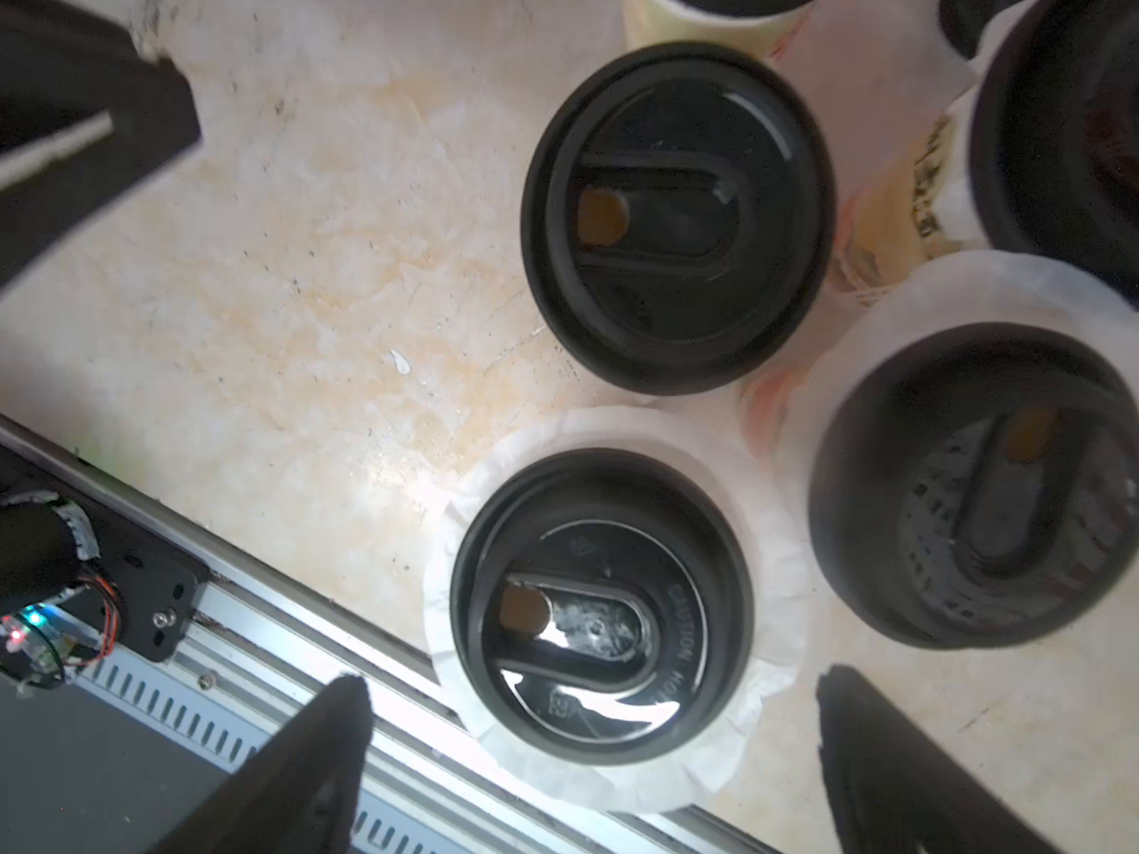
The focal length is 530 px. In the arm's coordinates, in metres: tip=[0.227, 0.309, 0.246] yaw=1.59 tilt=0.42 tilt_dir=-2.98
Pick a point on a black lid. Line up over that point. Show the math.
Black lid: at (603, 607)
Spot straight below the gripper: (603, 607)
Offset right in the picture ≈ -0.001 m
Offset up in the picture ≈ -0.001 m
Picture right, in the arm's axes = (cos(yaw), sin(yaw)) = (cos(1.59), sin(1.59)) = (-0.019, 1.000)
Picture up, in the arm's axes = (-sin(yaw), cos(yaw)) = (-1.000, -0.019)
Move = offset right × picture right + offset up × picture up = -0.001 × (-0.019, 1.000) + (-0.001) × (-1.000, -0.019) = (0.001, -0.001) m
New position = tip + move = (0.227, 0.309) + (0.001, -0.001) = (0.228, 0.308) m
Distance to move = √(0.001² + (-0.001)²) = 0.001 m
Lined up before moving (within 0.02 m)? 0.001 < 0.02, so yes
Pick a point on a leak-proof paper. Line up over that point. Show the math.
Leak-proof paper: at (548, 777)
Spot straight below the gripper: (603, 607)
Offset right in the picture ≈ -0.018 m
Offset up in the picture ≈ -0.059 m
Picture right, in the arm's axes = (cos(yaw), sin(yaw)) = (cos(1.59), sin(1.59)) = (-0.019, 1.000)
Picture up, in the arm's axes = (-sin(yaw), cos(yaw)) = (-1.000, -0.019)
Move = offset right × picture right + offset up × picture up = -0.018 × (-0.019, 1.000) + (-0.059) × (-1.000, -0.019) = (0.059, -0.017) m
New position = tip + move = (0.227, 0.309) + (0.059, -0.017) = (0.286, 0.292) m
Distance to move = √(0.059² + (-0.017)²) = 0.061 m
Lined up before moving (within 0.02 m)? 0.061 ≥ 0.02, so no
